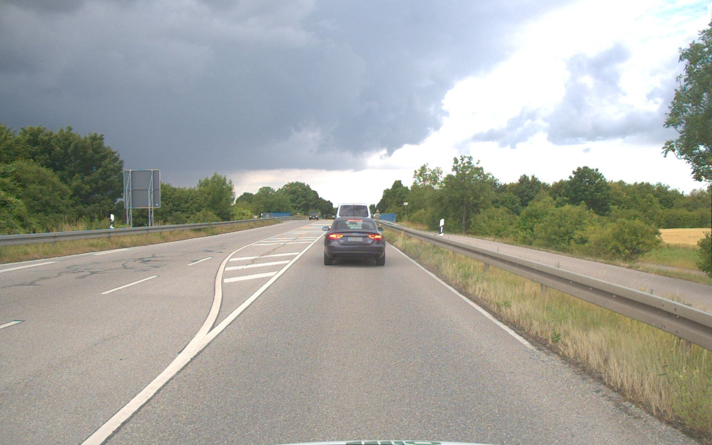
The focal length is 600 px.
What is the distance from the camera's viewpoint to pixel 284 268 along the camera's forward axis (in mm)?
16492

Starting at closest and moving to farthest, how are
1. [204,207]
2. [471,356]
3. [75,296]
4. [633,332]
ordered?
[471,356], [633,332], [75,296], [204,207]

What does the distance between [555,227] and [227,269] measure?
17.5m

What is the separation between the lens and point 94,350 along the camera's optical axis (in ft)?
21.6

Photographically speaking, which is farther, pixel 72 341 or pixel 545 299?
pixel 545 299

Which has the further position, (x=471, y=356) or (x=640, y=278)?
(x=640, y=278)

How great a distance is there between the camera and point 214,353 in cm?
649

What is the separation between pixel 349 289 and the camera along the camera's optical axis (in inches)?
472

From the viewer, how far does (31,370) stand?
18.8 ft

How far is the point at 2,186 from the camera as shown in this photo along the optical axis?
3372 centimetres

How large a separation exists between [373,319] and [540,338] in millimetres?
2434

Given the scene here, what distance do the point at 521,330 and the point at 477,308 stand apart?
186 centimetres

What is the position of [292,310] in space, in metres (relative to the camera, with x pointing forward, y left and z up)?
(9.50, 1.10, -1.38)

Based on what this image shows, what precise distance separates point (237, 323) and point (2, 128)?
43.1 metres

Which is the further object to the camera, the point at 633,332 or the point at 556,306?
the point at 556,306

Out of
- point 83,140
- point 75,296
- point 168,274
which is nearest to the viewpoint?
point 75,296

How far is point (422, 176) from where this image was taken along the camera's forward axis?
61.9 m

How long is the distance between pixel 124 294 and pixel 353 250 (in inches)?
285

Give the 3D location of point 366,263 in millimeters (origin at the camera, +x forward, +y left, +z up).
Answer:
(18467, -140, -1300)

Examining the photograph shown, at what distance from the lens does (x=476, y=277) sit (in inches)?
490

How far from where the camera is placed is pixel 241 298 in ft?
34.9

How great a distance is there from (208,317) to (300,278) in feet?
17.9

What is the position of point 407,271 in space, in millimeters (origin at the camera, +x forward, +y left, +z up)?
(15795, -1203, -1329)
